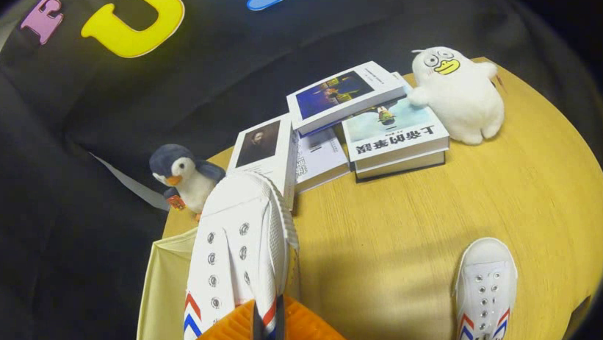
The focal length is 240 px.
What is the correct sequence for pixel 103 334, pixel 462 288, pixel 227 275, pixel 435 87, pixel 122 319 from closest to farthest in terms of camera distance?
pixel 227 275
pixel 462 288
pixel 435 87
pixel 103 334
pixel 122 319

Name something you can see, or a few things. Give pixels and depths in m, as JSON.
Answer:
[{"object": "white canvas shoe", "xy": [235, 255], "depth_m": 0.136}, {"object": "cream storage box", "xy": [159, 300], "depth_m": 0.282}, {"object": "bench", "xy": [378, 241], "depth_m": 0.352}]

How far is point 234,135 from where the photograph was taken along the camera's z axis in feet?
2.910

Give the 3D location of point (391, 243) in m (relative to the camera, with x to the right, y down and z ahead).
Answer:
(0.143, 0.123, 0.339)

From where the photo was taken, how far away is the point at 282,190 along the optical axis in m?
0.421

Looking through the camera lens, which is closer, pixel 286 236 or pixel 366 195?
pixel 286 236

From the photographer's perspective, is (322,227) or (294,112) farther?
(294,112)

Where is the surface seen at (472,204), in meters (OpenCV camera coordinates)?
(0.274, 0.047, 0.310)

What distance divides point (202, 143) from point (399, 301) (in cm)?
88.6

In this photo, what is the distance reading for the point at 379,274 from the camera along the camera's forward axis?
1.028 ft

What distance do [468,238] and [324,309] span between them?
0.838 ft

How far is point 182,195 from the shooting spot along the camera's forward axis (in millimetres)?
546

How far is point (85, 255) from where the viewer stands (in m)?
0.622

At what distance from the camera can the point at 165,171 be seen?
18.36 inches

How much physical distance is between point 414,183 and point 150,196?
4.157 feet

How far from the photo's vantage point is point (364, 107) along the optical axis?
456 mm

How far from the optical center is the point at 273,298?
0.367 feet

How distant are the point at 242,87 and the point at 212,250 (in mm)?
712
